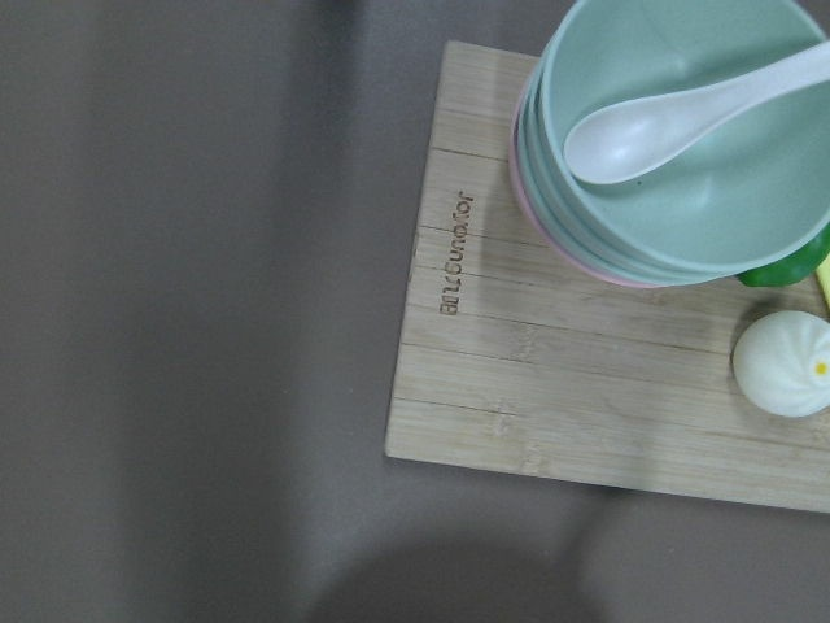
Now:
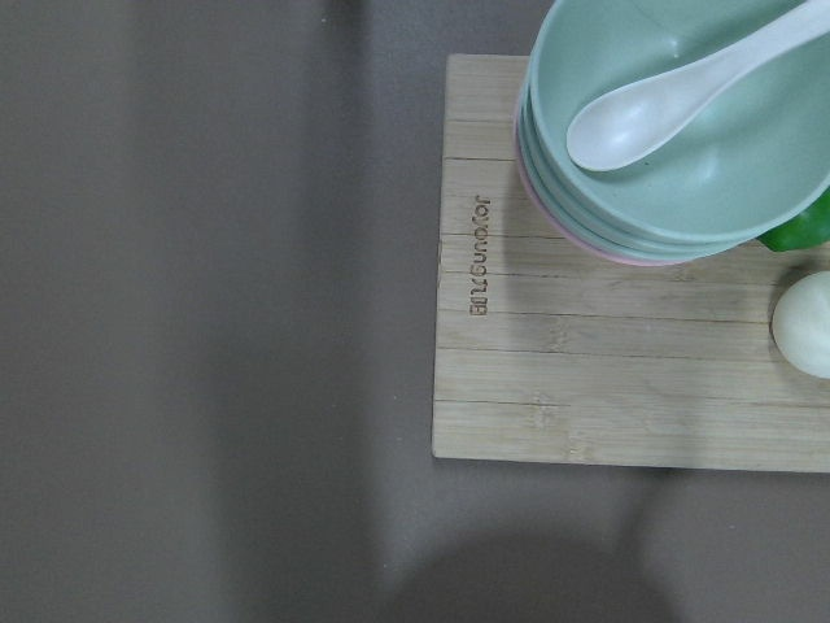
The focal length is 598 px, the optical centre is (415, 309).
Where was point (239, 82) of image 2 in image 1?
[220, 35]
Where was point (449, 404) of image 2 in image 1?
[407, 403]
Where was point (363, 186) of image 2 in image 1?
[343, 166]
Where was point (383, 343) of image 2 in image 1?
[345, 333]
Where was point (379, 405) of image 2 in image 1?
[334, 397]
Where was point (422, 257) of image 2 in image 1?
[396, 248]
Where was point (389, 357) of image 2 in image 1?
[350, 348]
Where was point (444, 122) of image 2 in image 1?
[435, 110]
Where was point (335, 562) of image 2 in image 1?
[270, 556]
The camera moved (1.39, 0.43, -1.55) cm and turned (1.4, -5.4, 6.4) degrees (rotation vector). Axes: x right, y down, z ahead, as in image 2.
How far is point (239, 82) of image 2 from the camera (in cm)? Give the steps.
In image 1: (220, 35)
Lens distortion: small
Corrected for the turn = (220, 35) rotated by (-1.4, 5.4, -6.4) degrees = (255, 79)
Disparity in x = 255 - 239 = 16 px
Pixels from centre = 255 - 415 = -160 px
Depth = (focal length · move right - pixels from centre · move ahead) / disparity = (598 · 1.39 - (-160) · (-1.55)) / 16 = (831.22 - 248) / 16 = 583.22 / 16 = 36.5 cm
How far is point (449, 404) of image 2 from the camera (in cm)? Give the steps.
In image 1: (407, 403)
Lens distortion: small
Corrected for the turn = (407, 403) rotated by (-1.4, 5.4, -6.4) degrees = (475, 416)
Disparity in x = 475 - 449 = 26 px
Pixels from centre = 475 - 415 = 60 px
Depth = (focal length · move right - pixels from centre · move ahead) / disparity = (598 · 1.39 - 60 · (-1.55)) / 26 = (831.22 - (-93)) / 26 = 924.22 / 26 = 35.5 cm
